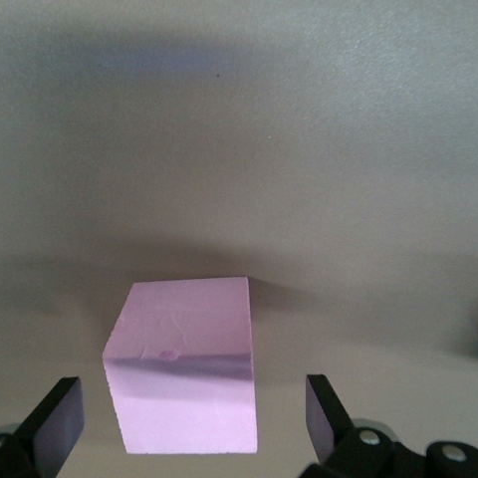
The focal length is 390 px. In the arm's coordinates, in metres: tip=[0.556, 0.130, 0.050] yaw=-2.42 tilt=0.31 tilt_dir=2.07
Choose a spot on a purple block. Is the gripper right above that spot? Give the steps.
Purple block: at (176, 354)
Going straight down, the gripper lands at: (195, 380)
Gap right in the image ≈ -0.006 m
Gap up in the image ≈ 0.021 m
Image right, in the arm's axes = (cos(yaw), sin(yaw)) = (cos(-2.42), sin(-2.42)) = (-0.751, -0.661)
Image up, in the arm's axes = (-sin(yaw), cos(yaw)) = (0.661, -0.751)
Move = gap right × image right + gap up × image up = -0.006 × (-0.751, -0.661) + 0.021 × (0.661, -0.751) = (0.018, -0.012) m
Goal = tip + move = (0.556, 0.130) + (0.018, -0.012) = (0.574, 0.118) m
Length of the move = √(0.018² + (-0.012)²) = 0.022 m
Lined up (within 0.02 m)? 0.022 ≥ 0.02, so no
